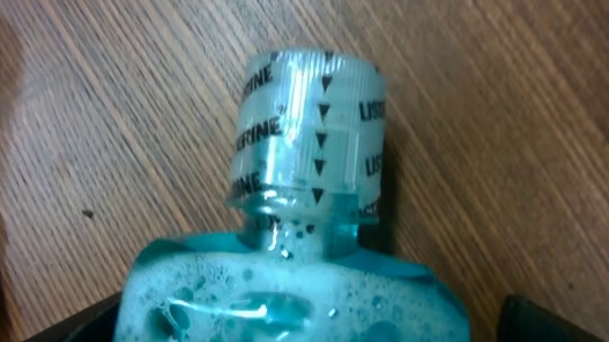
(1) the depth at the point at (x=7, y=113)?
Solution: 116 millimetres
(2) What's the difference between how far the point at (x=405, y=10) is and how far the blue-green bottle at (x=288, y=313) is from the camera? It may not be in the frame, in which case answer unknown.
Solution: 39 millimetres
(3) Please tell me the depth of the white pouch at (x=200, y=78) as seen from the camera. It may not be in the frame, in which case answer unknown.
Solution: unknown
